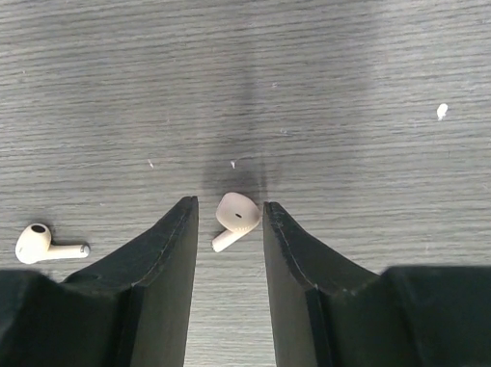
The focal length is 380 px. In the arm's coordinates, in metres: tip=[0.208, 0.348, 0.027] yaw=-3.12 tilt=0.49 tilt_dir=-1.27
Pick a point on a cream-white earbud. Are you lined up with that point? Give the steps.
Cream-white earbud: at (239, 215)
Where the gripper would land: (230, 206)
Gap right in the image ≈ 0.004 m
Gap up in the image ≈ -0.003 m
Image right, in the arm's axes = (cos(yaw), sin(yaw)) = (cos(-3.12), sin(-3.12)) = (-1.000, -0.022)
Image up, in the arm's axes = (-sin(yaw), cos(yaw)) = (0.022, -1.000)
Move = gap right × image right + gap up × image up = 0.004 × (-1.000, -0.022) + (-0.003) × (0.022, -1.000) = (-0.004, 0.003) m
Target = tip + move = (0.208, 0.348) + (-0.004, 0.003) = (0.204, 0.351) m
Distance to move = √((-0.004)² + 0.003²) = 0.005 m
Lined up (within 0.02 m)? 0.005 < 0.02, so yes
